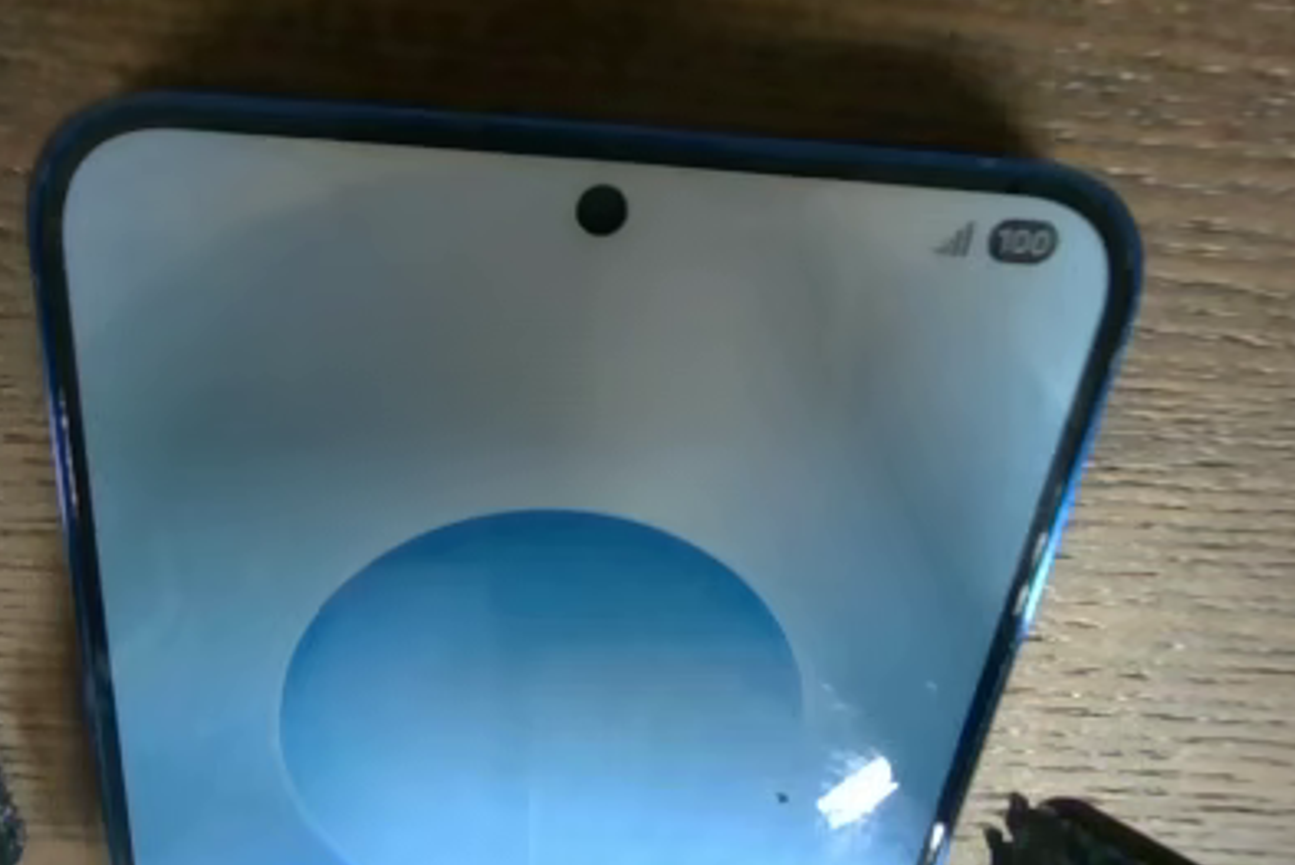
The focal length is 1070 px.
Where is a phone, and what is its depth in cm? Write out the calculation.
Pixel: (576, 416)
Edge pixels: (73, 577), (1040, 577)
Apparent span = 1040 - 73 = 967 px
Actual span ≈ 7.6 cm
Distance = focal length * actual span / apparent span = 1070 * 7.6 / 967 = 8.4 cm
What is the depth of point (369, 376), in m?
0.08
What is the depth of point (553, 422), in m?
0.08
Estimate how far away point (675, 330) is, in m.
0.07
